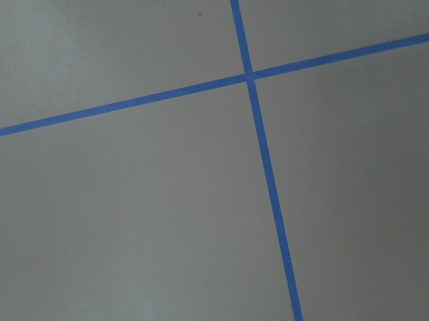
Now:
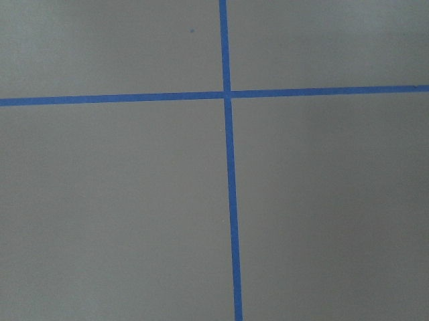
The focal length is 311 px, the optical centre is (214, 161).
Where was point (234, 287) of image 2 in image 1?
[288, 281]
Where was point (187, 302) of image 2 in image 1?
[240, 301]
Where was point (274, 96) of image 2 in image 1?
[302, 69]
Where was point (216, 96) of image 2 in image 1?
[238, 80]
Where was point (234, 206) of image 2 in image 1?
[275, 196]
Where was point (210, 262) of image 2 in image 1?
[257, 258]
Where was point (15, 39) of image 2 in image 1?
[28, 61]
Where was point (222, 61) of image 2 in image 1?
[239, 40]
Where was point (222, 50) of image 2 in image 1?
[237, 28]
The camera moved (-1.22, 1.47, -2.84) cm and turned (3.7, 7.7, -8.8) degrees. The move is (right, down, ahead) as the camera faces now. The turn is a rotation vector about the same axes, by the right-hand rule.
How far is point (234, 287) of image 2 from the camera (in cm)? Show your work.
Same point in image 1: (288, 281)
Lens distortion: small
With the camera's turn undone = (288, 281) rotated by (-3.7, -7.7, 8.8) degrees = (226, 309)
Shift in y = 309 - 287 = 22 px
Pixels from centre = 309 - 161 = 148 px
Depth = (focal length * move down - pixels from centre * move ahead) / shift = (311 * 1.47 - 148 * (-2.84)) / 22 = (457.17 - (-420.32)) / 22 = 877.49 / 22 = 39.9 cm
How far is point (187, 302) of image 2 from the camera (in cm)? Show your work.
Same point in image 1: (240, 301)
Lens distortion: small
With the camera's turn undone = (240, 301) rotated by (-3.7, -7.7, 8.8) degrees = (174, 325)
Shift in y = 325 - 302 = 23 px
Pixels from centre = 325 - 161 = 164 px
Depth = (focal length * move down - pixels from centre * move ahead) / shift = (311 * 1.47 - 164 * (-2.84)) / 23 = (457.17 - (-465.76)) / 23 = 922.93 / 23 = 40.1 cm
